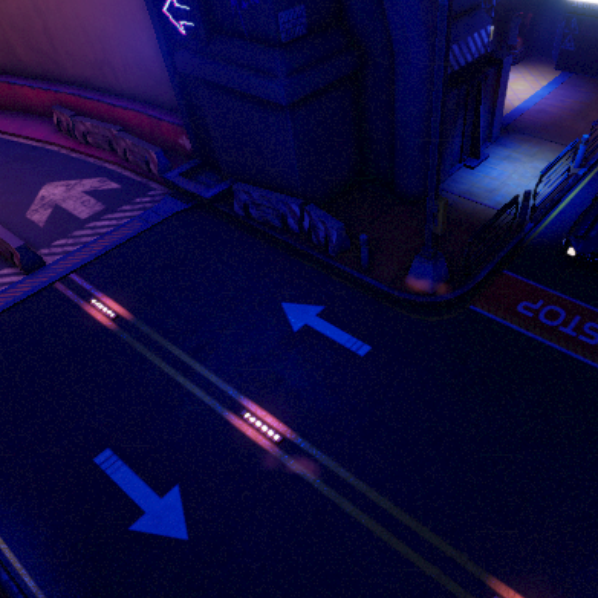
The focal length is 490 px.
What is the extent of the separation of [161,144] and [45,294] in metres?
8.20

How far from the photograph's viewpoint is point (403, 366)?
1117cm

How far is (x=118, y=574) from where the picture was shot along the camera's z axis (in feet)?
28.4

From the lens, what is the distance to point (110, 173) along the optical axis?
20.0 metres

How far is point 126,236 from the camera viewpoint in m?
16.6

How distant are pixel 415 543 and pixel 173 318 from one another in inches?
333

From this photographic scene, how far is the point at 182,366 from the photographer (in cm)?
1221

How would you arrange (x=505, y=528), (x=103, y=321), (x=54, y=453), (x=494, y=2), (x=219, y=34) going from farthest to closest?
(x=494, y=2), (x=219, y=34), (x=103, y=321), (x=54, y=453), (x=505, y=528)

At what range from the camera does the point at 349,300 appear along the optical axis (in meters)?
13.1

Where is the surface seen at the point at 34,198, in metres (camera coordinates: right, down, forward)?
(-9.01, -3.29, 19.26)

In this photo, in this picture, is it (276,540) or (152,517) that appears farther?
(152,517)

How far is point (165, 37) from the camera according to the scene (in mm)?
16449

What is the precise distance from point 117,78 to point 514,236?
52.4ft

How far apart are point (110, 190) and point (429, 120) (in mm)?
11328

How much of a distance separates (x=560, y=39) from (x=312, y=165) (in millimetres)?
8451

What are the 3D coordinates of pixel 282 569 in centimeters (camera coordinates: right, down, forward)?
(-29, 479, 819)

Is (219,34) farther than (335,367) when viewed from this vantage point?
Yes

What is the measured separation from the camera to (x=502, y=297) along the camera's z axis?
40.6 feet

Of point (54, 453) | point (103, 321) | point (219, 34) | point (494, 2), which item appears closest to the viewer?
point (54, 453)

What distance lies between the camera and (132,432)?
36.0 feet

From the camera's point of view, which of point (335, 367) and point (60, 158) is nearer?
point (335, 367)

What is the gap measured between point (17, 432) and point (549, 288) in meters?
13.2

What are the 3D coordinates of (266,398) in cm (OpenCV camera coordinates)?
(-67, 231, 1109)
